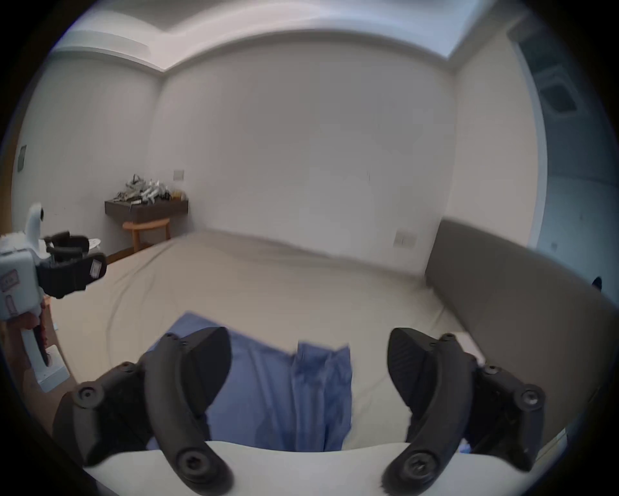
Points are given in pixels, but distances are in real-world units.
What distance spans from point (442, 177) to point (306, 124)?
113.2 cm

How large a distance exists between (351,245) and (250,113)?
4.566ft

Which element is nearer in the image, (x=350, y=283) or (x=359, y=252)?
(x=350, y=283)

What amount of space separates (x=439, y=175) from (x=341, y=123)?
851 millimetres

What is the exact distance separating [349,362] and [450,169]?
1507 mm

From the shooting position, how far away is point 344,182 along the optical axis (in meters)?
1.274

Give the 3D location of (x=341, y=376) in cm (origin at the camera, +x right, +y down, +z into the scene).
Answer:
(9.6, 37.8, 45.0)

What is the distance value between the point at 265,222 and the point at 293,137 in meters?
0.724

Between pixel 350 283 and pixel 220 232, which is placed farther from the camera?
pixel 220 232

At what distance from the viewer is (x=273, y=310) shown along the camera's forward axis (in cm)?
71.2

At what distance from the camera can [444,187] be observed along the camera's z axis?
1.126m

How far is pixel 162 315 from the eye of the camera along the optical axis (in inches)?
19.90

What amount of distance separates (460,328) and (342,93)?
1738 mm

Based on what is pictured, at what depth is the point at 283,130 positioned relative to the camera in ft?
4.016

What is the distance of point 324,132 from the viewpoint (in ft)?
3.884

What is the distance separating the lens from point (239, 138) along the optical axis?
1.294 metres

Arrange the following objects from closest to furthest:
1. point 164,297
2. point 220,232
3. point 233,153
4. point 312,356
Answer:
point 312,356, point 164,297, point 233,153, point 220,232

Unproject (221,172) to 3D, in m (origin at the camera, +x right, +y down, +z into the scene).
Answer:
(-0.772, -0.666, 1.406)

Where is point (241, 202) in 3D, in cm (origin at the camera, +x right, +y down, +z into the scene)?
(-57.9, -39.0, 145.2)

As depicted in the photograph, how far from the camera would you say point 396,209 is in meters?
1.256

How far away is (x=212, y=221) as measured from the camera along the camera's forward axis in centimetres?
155.4

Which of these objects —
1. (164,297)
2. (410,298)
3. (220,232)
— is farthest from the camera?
(220,232)

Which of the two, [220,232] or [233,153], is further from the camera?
[220,232]
